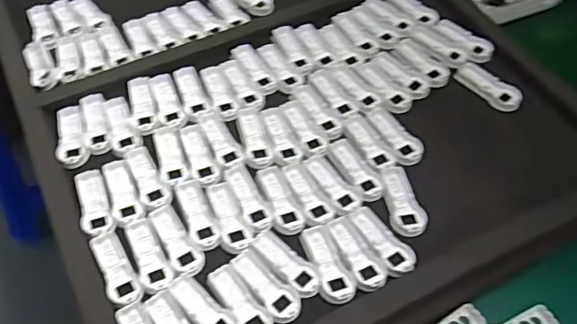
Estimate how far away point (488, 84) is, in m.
0.47
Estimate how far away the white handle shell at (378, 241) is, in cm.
39.0
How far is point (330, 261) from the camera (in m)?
0.37
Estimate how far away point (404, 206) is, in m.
0.41
